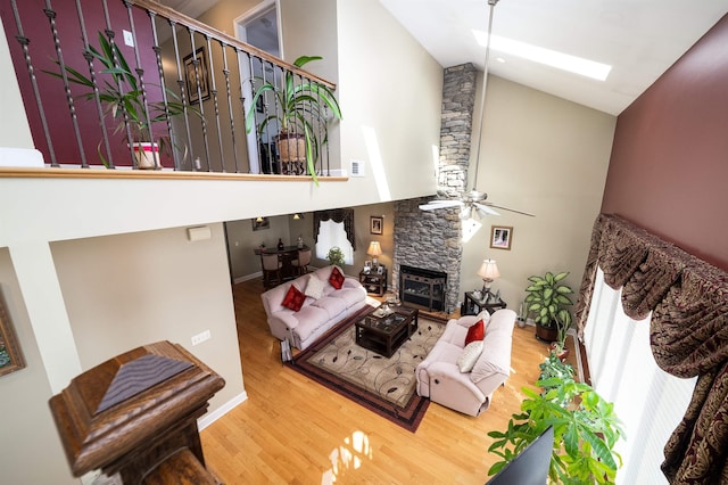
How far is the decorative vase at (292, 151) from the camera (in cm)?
246.5
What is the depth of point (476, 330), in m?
3.857
